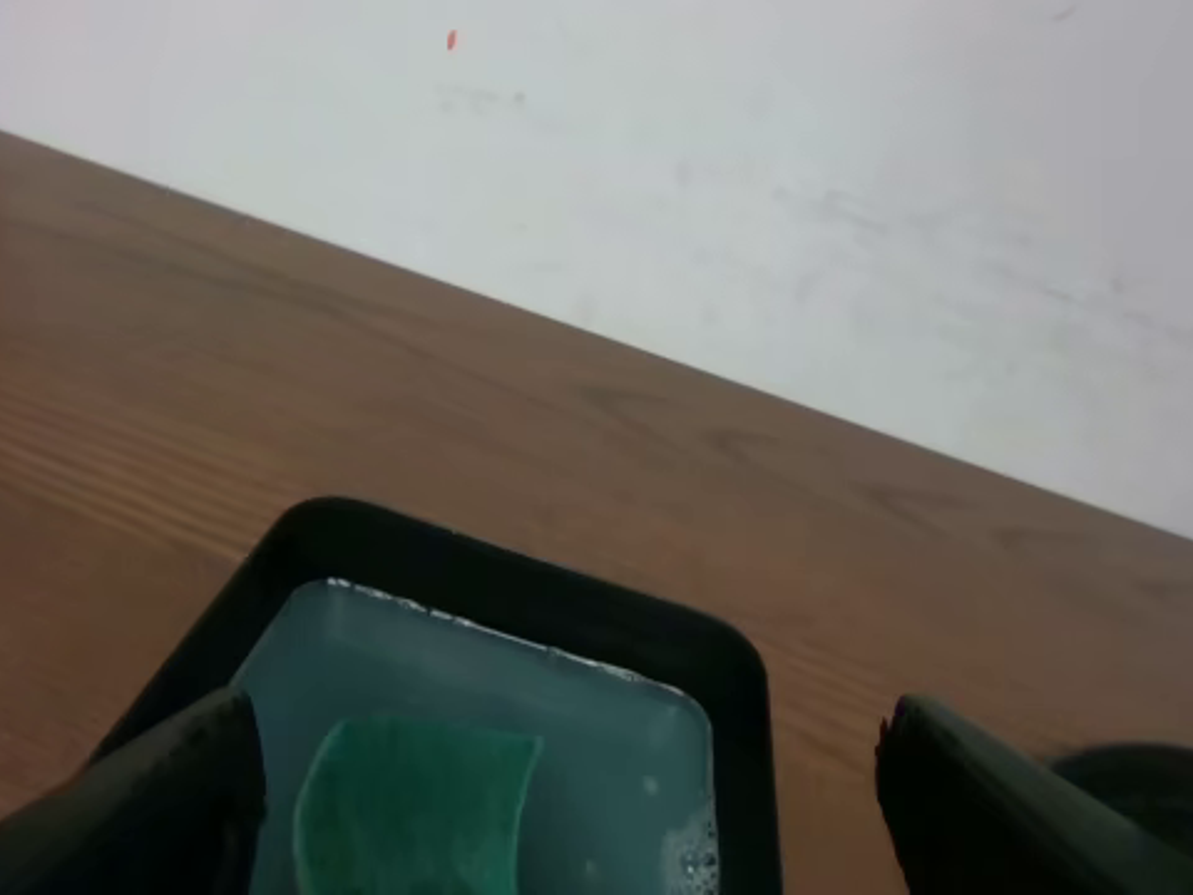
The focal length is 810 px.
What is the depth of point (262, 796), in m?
0.10
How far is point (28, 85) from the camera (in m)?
0.61
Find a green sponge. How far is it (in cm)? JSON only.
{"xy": [408, 806], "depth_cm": 22.8}
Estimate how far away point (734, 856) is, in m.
0.26
